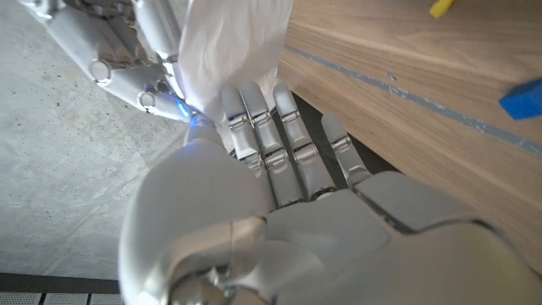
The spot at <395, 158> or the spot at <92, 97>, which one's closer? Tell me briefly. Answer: The spot at <395, 158>, by the look of it.
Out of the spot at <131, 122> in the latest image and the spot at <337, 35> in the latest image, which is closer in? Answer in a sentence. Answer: The spot at <337, 35> in the latest image is nearer the lens.
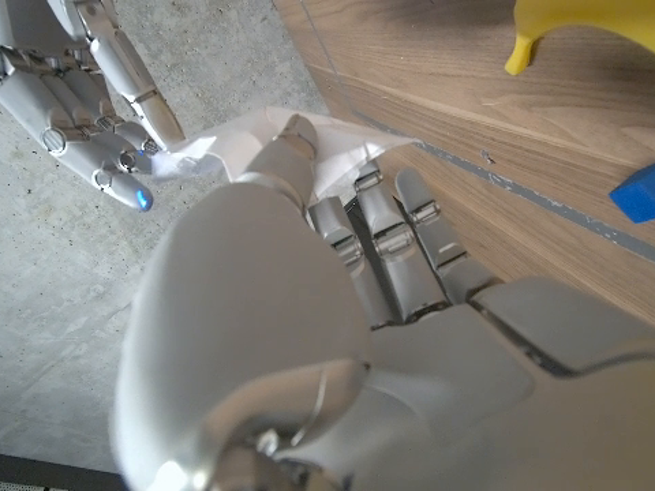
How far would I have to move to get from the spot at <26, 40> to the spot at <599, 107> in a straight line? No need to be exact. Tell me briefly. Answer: Just about 36 cm.
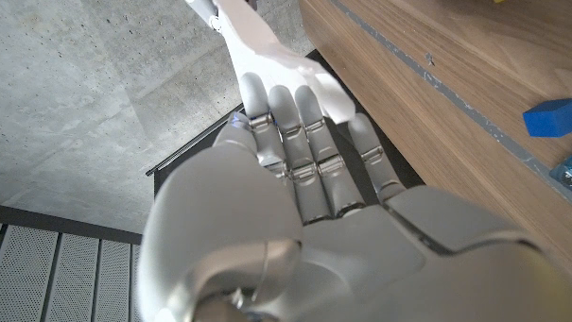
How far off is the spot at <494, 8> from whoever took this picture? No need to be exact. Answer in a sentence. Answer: It's roughly 23 cm from the lens.
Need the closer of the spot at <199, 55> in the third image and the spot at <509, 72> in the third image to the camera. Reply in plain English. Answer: The spot at <509, 72> in the third image, by the look of it.
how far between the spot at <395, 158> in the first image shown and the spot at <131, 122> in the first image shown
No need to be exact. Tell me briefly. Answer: Close to 95 cm.
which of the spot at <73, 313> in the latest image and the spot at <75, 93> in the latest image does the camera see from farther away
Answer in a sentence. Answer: That's the spot at <73, 313> in the latest image.
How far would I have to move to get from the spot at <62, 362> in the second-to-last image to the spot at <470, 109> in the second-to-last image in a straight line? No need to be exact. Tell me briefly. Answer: Roughly 129 cm in a straight line.
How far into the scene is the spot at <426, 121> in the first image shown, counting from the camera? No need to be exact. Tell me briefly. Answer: 33 cm.
